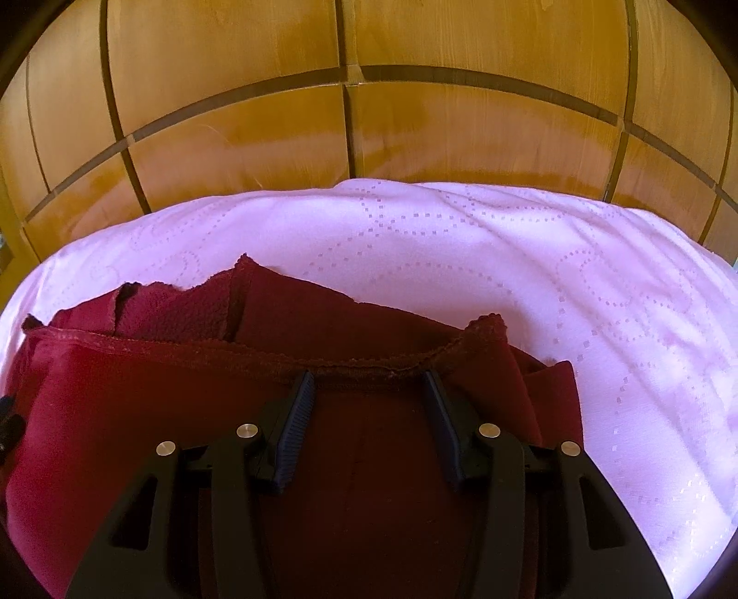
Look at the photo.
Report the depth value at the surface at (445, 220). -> 7.9 in
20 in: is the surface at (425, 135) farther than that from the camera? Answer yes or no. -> no
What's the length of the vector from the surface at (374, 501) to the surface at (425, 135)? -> 12.6 in
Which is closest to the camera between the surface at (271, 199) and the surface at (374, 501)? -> the surface at (374, 501)
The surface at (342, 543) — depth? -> 2.7 in
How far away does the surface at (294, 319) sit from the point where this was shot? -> 5.5 in
